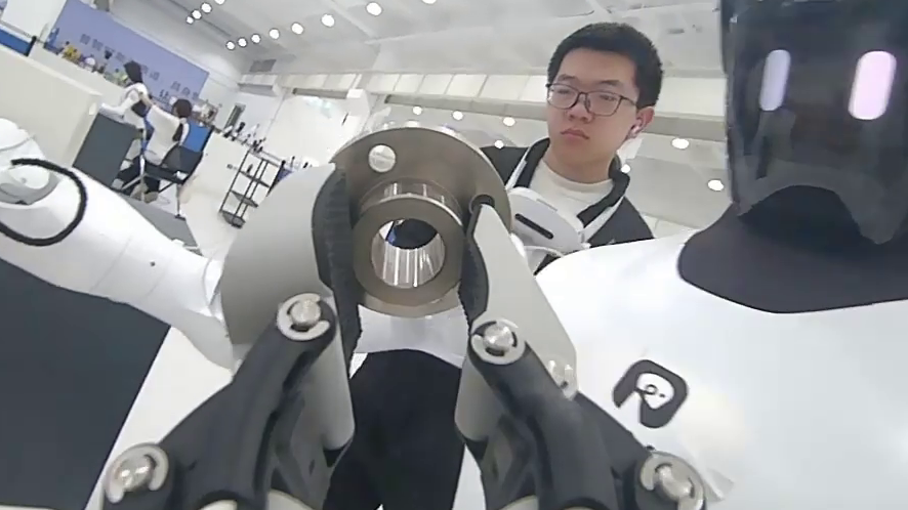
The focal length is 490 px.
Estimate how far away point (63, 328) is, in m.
1.029
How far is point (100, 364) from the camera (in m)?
1.088
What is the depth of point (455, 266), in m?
0.132
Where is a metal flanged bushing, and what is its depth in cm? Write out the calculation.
Position in the image: (414, 173)
Endpoints: (410, 128), (446, 309)
Size in the image = sqrt((446 - 410)^2 + (309 - 128)^2) = 185 px
Actual size: about 5.2 cm
Distance from the camera = focal length * actual size / size in the image = 490 * 5.2 / 185 = 13.8 cm
